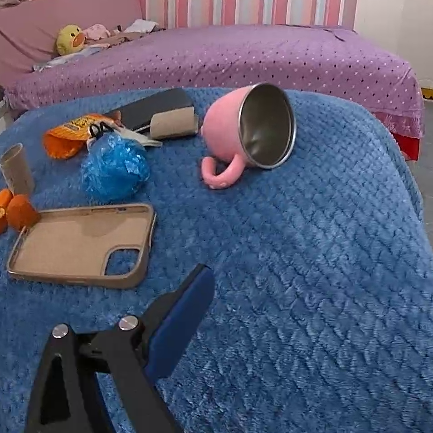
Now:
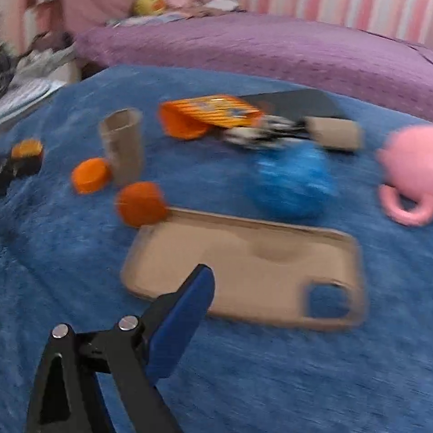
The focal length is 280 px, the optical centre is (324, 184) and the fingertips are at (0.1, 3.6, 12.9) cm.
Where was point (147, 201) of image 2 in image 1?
[22, 208]
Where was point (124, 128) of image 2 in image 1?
[12, 158]
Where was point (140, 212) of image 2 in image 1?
[19, 217]
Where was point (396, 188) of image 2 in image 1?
[213, 156]
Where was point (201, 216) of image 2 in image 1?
[56, 213]
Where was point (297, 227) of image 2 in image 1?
[114, 206]
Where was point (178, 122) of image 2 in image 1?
[57, 145]
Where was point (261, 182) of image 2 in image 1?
[84, 175]
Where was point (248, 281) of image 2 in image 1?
[75, 255]
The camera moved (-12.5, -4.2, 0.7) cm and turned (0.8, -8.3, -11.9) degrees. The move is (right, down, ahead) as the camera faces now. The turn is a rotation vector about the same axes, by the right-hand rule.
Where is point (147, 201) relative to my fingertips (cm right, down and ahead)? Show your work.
Match in image 1: (22, 208)
Lens distortion: too large to triangulate
Depth by eye ≈ 16.3 cm
Right of the camera ≈ -12.1 cm
Down from the camera ≈ 1.2 cm
Offset = (right, down, depth) - fingertips = (-12.1, 1.2, 16.3) - (0.1, 3.6, 12.9) = (-12.2, -2.4, 3.4) cm
Between the fingers? no
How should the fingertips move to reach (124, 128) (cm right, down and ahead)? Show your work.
Match in image 1: (12, 158)
Lens distortion: too large to triangulate
Depth by eye ≈ 18.2 cm
Right of the camera ≈ -16.3 cm
Down from the camera ≈ -4.5 cm
Offset = (right, down, depth) - fingertips = (-16.3, -4.5, 18.2) - (0.1, 3.6, 12.9) = (-16.4, -8.1, 5.3) cm
Between the fingers? no
